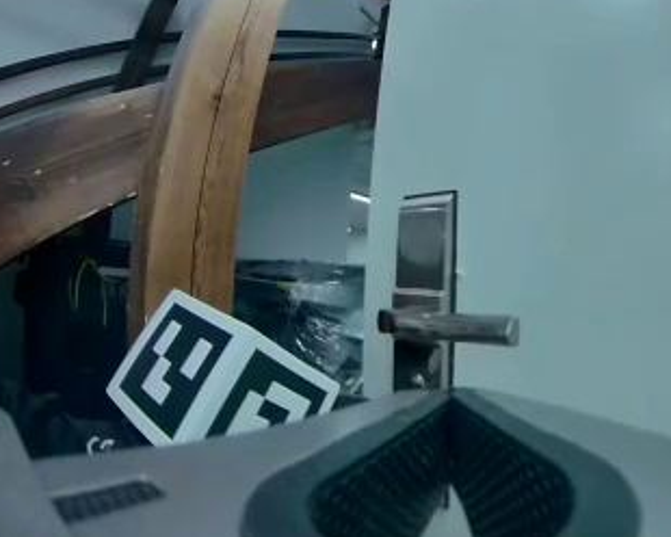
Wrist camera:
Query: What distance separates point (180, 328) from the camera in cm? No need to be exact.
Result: 16cm.
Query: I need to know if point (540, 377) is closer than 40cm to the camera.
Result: Yes.
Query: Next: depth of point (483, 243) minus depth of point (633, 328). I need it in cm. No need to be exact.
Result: 10cm.
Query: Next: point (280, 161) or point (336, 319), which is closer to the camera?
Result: Point (336, 319).
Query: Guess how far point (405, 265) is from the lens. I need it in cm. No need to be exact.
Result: 33cm.
